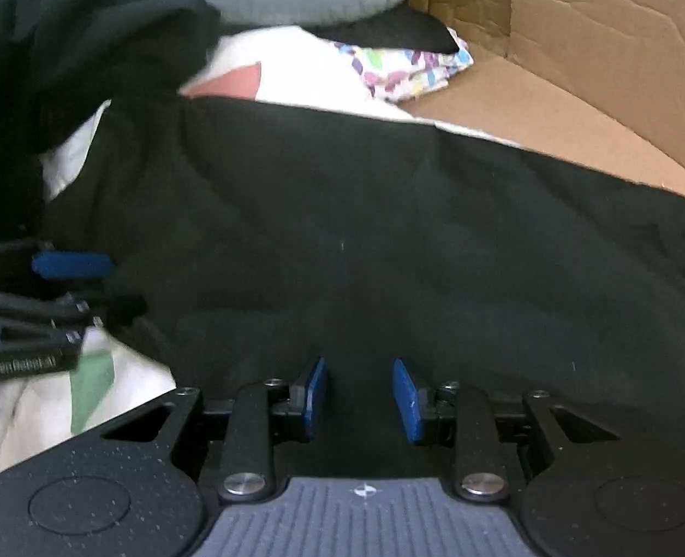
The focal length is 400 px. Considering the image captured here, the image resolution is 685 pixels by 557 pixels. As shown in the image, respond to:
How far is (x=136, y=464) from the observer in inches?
2.28

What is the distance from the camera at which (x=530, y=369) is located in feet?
0.475

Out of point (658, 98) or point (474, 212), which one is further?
point (658, 98)

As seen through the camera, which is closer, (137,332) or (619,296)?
(619,296)

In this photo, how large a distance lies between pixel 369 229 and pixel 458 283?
52 mm

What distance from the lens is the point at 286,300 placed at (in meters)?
0.187

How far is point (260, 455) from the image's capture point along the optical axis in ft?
0.219

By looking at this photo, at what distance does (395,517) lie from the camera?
0.051 metres

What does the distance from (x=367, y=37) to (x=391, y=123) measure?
133mm

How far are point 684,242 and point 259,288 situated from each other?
0.217 meters

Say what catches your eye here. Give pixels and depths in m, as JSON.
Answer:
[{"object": "opened cardboard box", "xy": [618, 36], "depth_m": 0.227}, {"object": "folded colourful patterned cloth", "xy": [410, 66], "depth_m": 0.320}]

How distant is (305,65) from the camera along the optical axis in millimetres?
282

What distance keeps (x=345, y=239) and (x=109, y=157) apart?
180 mm

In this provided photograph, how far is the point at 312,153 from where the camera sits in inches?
9.16

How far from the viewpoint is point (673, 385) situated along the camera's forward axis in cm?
12.2

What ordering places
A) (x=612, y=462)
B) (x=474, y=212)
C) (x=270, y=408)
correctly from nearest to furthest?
(x=612, y=462) < (x=270, y=408) < (x=474, y=212)

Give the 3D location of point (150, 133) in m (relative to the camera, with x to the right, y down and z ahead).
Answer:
(-0.137, -0.101, 0.255)

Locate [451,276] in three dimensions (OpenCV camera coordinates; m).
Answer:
(0.048, -0.001, 0.176)
